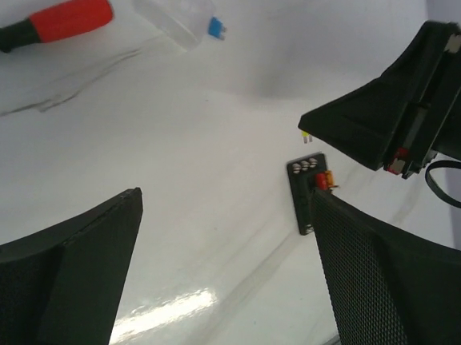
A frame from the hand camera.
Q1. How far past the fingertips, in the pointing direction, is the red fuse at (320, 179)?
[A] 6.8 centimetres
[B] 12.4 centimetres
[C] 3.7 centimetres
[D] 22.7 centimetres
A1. [B] 12.4 centimetres

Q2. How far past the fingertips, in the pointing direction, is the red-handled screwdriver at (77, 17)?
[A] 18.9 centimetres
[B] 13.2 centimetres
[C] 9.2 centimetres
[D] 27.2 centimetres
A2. [B] 13.2 centimetres

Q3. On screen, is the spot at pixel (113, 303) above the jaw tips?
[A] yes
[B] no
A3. [B] no

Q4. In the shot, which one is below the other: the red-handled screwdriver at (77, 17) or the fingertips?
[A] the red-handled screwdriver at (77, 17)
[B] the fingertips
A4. [B] the fingertips

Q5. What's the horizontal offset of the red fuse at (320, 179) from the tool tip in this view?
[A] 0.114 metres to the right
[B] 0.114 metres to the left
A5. [A] 0.114 metres to the right

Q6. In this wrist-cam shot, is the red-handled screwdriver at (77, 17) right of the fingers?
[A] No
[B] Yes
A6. [A] No

